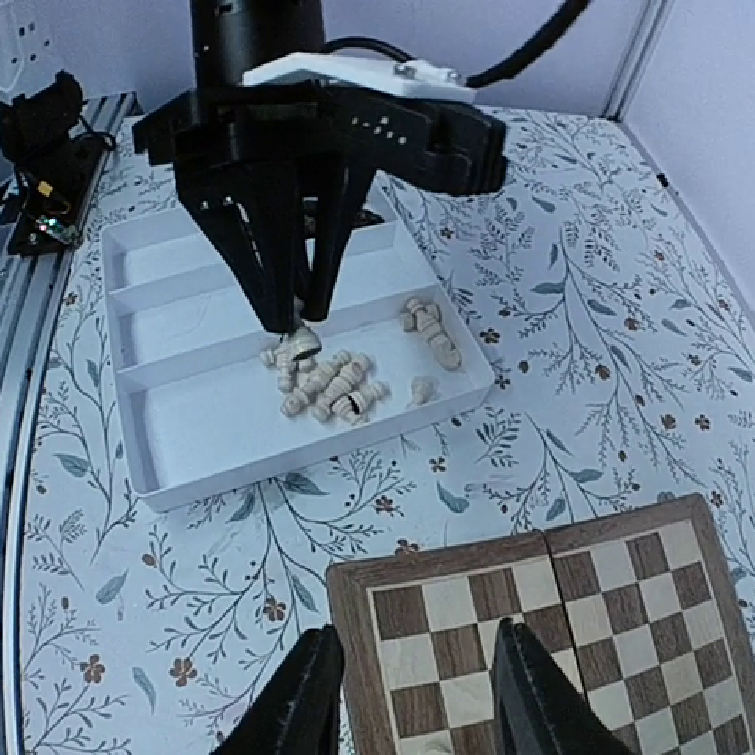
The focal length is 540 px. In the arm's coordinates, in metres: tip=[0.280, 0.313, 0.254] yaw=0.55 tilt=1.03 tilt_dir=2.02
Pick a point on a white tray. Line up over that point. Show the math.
White tray: pixel (208, 431)
Going straight down, the gripper lands at: (358, 673)
Gap right in the image ≈ -0.111 m
Gap up in the image ≈ 0.163 m
Image right, in the arm's axes = (cos(yaw), sin(yaw)) = (cos(0.55), sin(0.55)) = (0.853, 0.523)
Image up, in the arm's axes = (-sin(yaw), cos(yaw)) = (-0.523, 0.853)
Move = gap right × image right + gap up × image up = -0.111 × (0.853, 0.523) + 0.163 × (-0.523, 0.853) = (-0.180, 0.081) m
Target = tip + move = (0.280, 0.313) + (-0.180, 0.081) = (0.100, 0.394) m
Distance to move = √((-0.180)² + 0.081²) = 0.197 m
Lined up before moving (within 0.02 m)? 0.197 ≥ 0.02, so no
